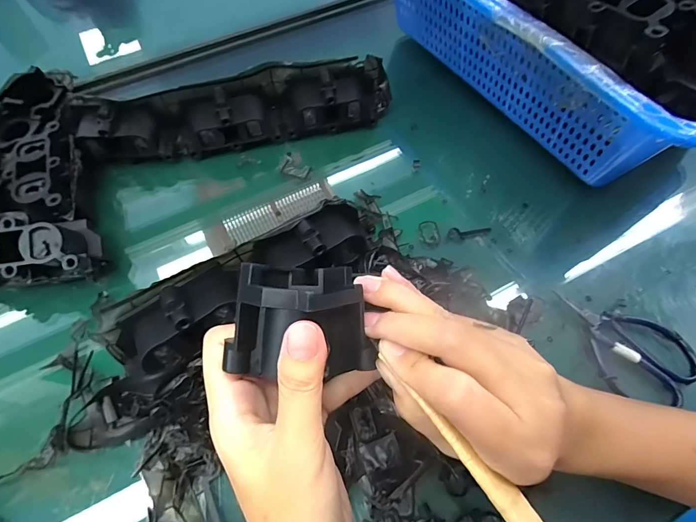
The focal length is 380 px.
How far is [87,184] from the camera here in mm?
362

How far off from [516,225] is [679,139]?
21.0cm

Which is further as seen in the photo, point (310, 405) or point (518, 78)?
point (518, 78)

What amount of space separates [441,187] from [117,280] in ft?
1.311

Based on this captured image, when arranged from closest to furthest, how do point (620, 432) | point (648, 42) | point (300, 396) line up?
point (300, 396) → point (620, 432) → point (648, 42)

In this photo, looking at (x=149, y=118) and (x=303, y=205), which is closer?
(x=149, y=118)

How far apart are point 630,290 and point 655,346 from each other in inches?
1.99

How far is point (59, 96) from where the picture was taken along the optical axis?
0.388 m

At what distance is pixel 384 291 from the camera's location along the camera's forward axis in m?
0.176

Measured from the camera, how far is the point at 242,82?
36.3 centimetres

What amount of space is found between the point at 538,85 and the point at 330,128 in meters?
0.200

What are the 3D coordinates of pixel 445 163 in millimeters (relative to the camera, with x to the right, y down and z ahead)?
(132, -131, 511)

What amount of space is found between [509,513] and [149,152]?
0.407 metres

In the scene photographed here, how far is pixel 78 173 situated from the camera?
1.151 feet

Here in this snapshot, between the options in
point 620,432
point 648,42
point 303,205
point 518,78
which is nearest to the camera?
point 620,432

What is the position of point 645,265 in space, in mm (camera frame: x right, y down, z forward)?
(265, 4, 338)

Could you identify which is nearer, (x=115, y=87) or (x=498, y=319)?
(x=498, y=319)

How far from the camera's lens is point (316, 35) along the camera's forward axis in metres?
0.514

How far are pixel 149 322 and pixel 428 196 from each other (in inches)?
15.51

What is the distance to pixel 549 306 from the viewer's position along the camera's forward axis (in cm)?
32.3

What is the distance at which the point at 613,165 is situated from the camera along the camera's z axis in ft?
1.056

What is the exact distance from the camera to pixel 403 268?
32.7cm

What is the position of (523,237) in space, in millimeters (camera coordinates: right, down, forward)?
(209, -28, 453)
